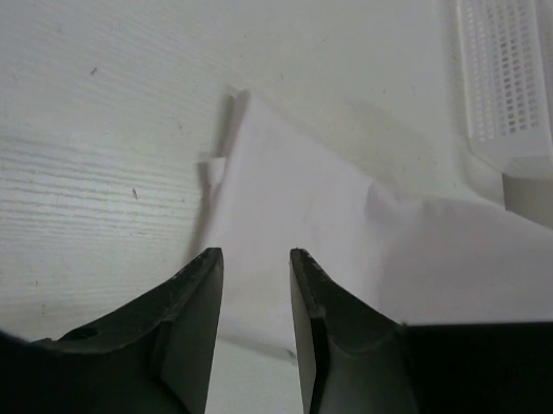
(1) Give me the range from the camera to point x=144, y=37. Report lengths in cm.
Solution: I'd estimate 23.1 cm.
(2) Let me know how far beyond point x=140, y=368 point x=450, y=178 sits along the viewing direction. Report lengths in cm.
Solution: By about 47.9 cm.
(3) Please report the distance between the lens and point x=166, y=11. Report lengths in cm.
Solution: I'd estimate 24.4 cm.
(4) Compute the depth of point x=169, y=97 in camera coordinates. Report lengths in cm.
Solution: It's 23.8 cm away.
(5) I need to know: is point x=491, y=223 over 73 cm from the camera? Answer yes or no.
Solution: no
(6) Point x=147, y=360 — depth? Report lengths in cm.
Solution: It's 6.6 cm away.
